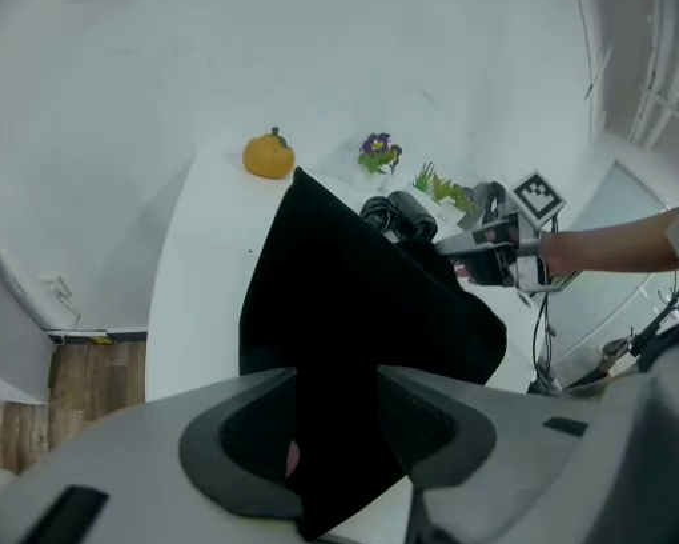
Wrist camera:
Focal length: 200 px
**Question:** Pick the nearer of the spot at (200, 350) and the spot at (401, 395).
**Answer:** spot at (401, 395)

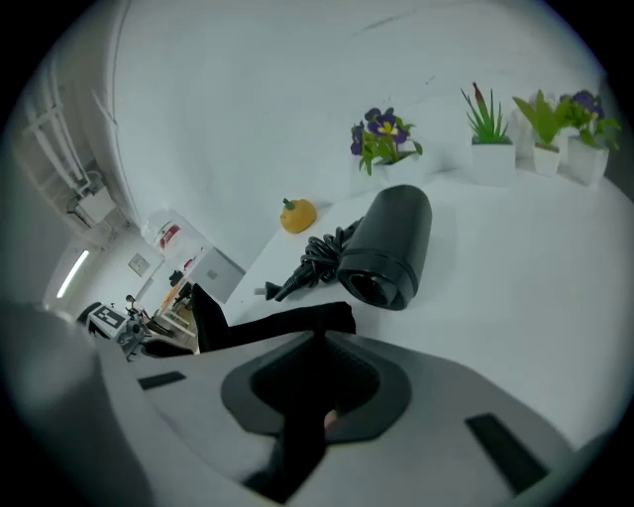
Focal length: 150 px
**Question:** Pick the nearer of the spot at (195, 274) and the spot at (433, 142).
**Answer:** spot at (433, 142)

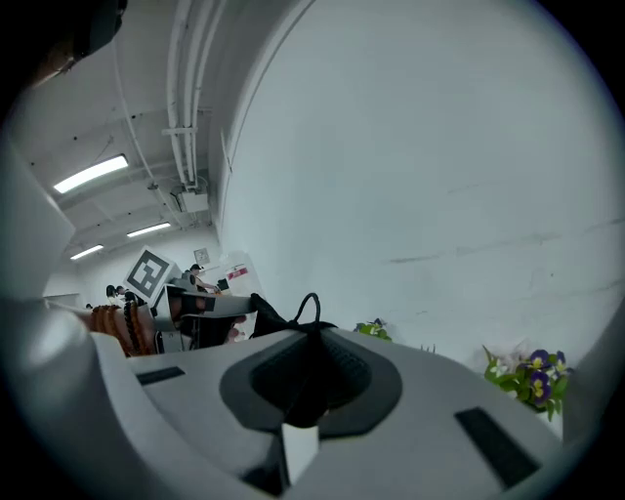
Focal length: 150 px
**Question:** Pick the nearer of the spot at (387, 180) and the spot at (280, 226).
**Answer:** spot at (387, 180)

